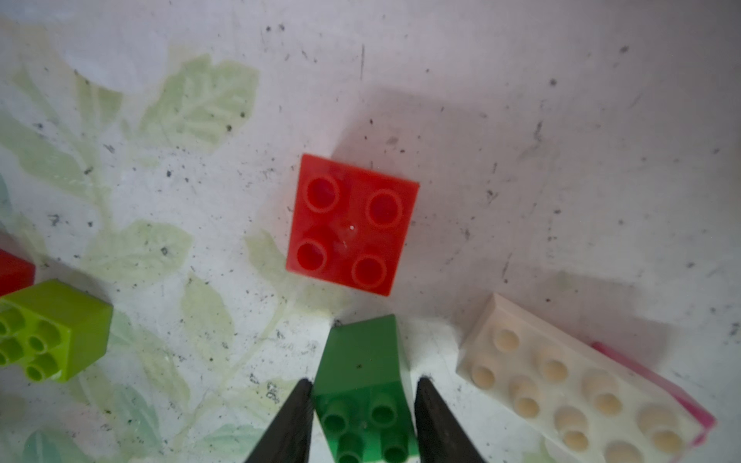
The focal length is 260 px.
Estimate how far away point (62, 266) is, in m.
0.13
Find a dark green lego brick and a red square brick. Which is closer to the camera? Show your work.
Dark green lego brick: at (364, 360), depth ≈ 9.6 cm
Red square brick: at (352, 224), depth ≈ 7.2 cm
Depths: 7.2 < 9.6
Closer: red square brick
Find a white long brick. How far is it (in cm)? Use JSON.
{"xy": [569, 384], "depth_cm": 8.8}
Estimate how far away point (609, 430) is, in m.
0.09
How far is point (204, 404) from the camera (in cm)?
14.5
